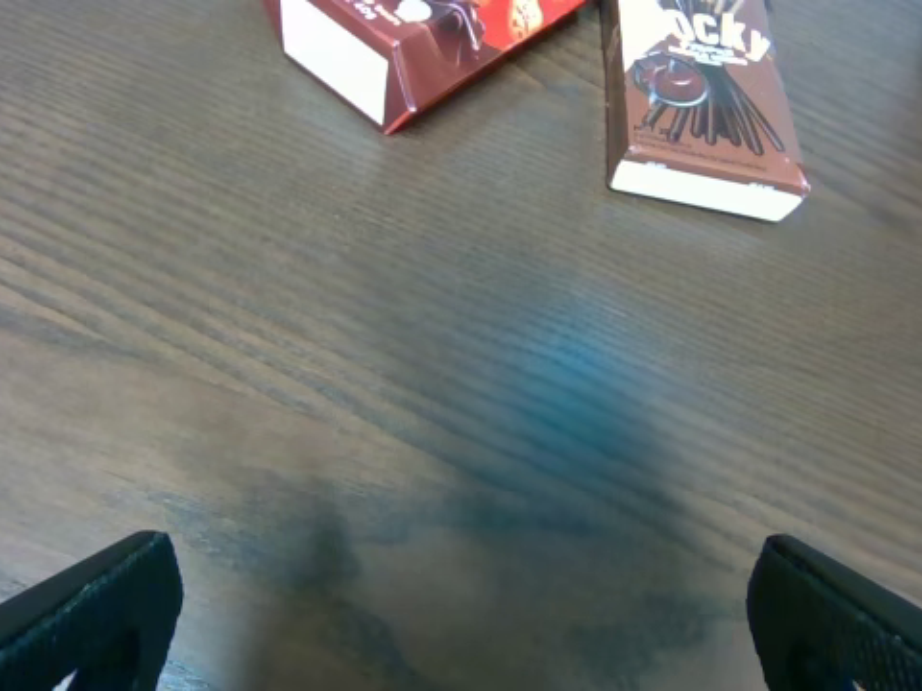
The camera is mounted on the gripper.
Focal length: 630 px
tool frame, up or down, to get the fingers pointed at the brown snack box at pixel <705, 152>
Up.
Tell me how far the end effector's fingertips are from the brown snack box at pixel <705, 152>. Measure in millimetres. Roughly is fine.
About 203 millimeters.
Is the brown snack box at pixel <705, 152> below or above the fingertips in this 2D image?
Above.
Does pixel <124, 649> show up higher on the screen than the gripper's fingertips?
No.
